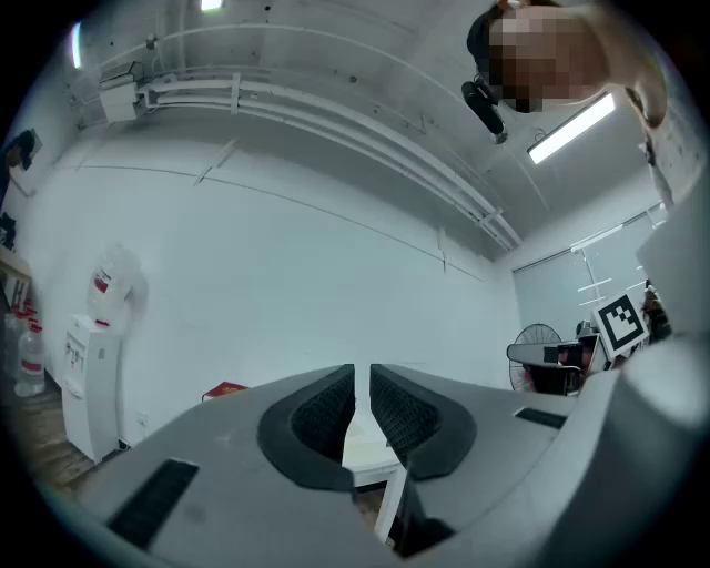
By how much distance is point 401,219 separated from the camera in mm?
1701

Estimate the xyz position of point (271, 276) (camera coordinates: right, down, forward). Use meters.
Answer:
(-0.537, -0.038, 0.986)

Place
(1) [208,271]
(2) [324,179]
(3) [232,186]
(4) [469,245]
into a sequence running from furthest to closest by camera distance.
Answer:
(4) [469,245], (2) [324,179], (3) [232,186], (1) [208,271]

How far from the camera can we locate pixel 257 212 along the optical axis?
1.061 meters

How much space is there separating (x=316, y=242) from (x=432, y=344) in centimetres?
127.7

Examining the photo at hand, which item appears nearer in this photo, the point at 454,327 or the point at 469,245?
the point at 454,327

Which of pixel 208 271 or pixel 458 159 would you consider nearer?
pixel 208 271

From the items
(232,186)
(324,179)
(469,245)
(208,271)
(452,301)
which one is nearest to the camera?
(208,271)

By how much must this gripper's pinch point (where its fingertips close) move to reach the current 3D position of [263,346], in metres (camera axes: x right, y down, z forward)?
(-0.538, 0.312, 0.740)

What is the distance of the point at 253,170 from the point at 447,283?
218.0cm

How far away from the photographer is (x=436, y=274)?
1641 mm

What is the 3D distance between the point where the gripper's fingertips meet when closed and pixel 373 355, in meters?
1.094

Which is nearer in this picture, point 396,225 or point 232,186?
point 232,186

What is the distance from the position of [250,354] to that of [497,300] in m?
3.135

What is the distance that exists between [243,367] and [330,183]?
160.9 cm

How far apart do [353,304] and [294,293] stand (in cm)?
40.5

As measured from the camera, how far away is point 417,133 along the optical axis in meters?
1.554

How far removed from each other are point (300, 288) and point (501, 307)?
285.8 cm

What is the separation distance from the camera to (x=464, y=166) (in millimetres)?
1834

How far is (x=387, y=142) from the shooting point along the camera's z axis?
1242 mm

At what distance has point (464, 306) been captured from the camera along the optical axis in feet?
5.585

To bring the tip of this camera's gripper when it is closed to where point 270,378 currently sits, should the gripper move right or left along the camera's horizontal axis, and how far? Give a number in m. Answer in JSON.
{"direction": "left", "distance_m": 0.495}

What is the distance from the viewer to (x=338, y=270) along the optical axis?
119.8 cm

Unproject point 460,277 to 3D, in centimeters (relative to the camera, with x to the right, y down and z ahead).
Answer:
(126.2, -6.0, 183.6)

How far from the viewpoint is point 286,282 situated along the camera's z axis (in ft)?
3.334

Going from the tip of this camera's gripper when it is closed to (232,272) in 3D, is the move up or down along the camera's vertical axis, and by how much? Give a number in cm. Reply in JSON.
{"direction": "up", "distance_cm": 11.8}

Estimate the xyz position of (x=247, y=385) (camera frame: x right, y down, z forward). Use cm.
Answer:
(-60.0, 56.9, 74.4)
